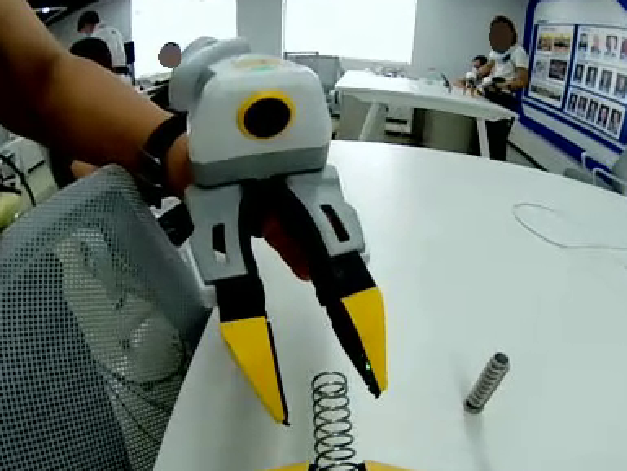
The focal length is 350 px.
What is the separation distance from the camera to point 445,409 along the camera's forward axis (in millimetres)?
215

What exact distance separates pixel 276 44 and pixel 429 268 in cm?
469.3

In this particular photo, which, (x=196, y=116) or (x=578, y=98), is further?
(x=578, y=98)

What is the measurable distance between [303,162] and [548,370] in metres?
0.269

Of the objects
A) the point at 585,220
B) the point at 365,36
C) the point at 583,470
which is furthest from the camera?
the point at 365,36

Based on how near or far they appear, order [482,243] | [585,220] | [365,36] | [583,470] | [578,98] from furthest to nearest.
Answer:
[365,36], [578,98], [585,220], [482,243], [583,470]

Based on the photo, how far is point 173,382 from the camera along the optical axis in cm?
26.5

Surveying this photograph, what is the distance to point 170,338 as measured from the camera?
28.2 centimetres

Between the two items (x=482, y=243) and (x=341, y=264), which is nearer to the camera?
(x=341, y=264)

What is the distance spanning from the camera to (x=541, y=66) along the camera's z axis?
3.156 meters

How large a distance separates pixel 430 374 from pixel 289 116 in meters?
0.214

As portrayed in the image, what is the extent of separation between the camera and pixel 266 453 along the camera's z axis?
0.620 feet

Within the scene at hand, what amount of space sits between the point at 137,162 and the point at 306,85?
0.552ft

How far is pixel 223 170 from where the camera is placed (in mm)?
178

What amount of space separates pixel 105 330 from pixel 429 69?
4730mm

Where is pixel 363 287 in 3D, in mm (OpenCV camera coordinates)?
(24, 25, 161)

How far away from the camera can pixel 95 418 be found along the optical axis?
19.0 cm

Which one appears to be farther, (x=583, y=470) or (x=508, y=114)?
(x=508, y=114)

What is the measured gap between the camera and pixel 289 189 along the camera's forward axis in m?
0.191

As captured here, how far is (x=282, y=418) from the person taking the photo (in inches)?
5.02

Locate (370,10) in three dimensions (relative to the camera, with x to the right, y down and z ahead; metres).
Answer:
(0.653, -2.994, 3.766)

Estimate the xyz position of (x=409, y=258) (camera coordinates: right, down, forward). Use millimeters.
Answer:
(110, 24, 384)

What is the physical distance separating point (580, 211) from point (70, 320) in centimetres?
82.8
